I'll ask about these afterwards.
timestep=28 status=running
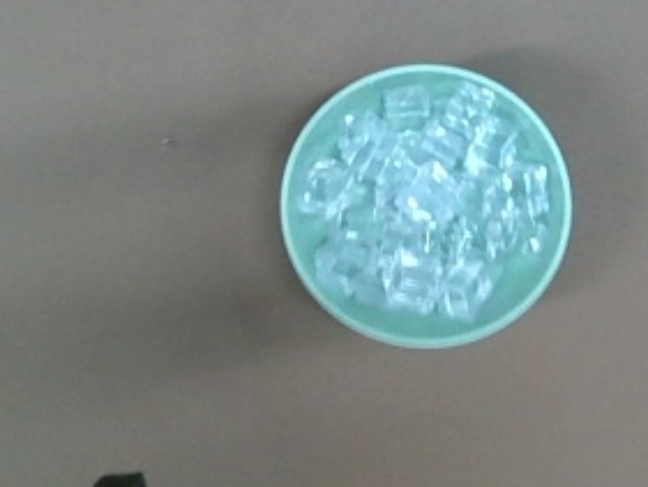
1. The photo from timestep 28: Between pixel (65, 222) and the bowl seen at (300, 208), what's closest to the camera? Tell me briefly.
The bowl seen at (300, 208), I think.
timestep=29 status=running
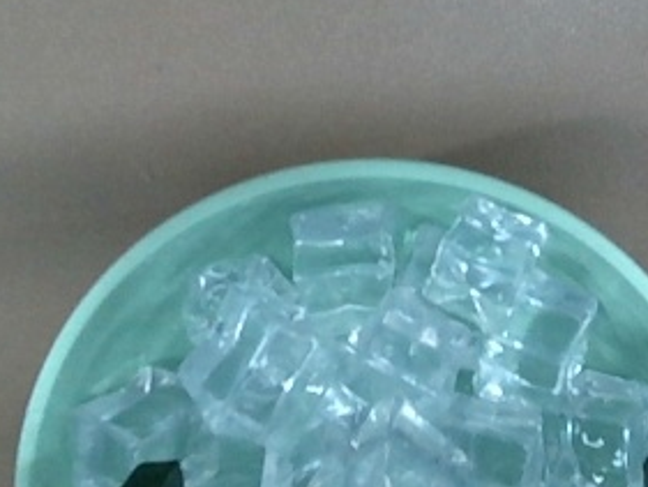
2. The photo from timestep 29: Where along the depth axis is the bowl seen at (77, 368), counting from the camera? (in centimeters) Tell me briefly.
Its depth is about 17.9 cm.
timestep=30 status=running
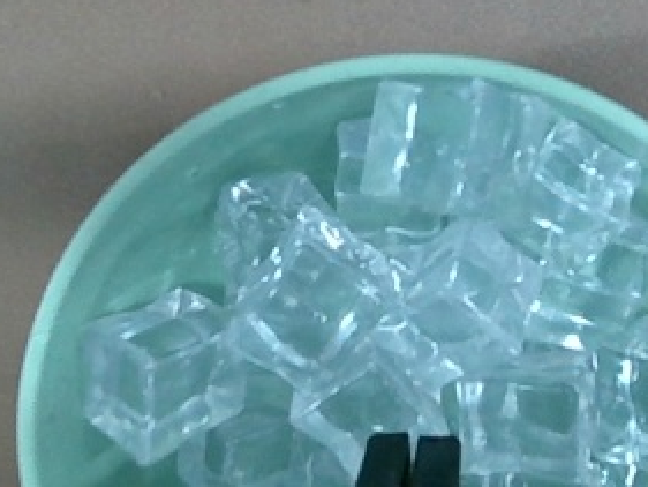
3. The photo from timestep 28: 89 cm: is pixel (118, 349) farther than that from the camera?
no
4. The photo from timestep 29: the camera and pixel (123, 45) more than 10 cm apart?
yes
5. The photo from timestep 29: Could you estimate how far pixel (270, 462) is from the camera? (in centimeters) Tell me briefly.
I'd say 18.4 cm.
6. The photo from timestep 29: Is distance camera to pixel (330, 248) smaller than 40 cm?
yes
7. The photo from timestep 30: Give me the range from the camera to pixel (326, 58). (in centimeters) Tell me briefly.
19.3 cm from the camera.
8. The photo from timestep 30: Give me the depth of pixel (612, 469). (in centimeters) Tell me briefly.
I'd say 16.3 cm.
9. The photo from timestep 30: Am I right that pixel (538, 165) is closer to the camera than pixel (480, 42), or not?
yes
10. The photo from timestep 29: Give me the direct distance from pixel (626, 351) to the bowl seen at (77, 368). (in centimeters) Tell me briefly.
roughly 10.4 cm
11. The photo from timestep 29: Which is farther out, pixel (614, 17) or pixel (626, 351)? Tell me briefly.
It would be pixel (614, 17).
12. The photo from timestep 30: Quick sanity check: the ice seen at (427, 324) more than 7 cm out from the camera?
yes
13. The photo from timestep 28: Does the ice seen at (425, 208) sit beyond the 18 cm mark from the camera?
yes
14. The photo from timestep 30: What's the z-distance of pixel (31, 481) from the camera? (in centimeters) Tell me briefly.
That's 17.0 cm.
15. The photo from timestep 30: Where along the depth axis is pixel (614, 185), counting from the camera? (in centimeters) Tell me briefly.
Close to 15.4 cm.
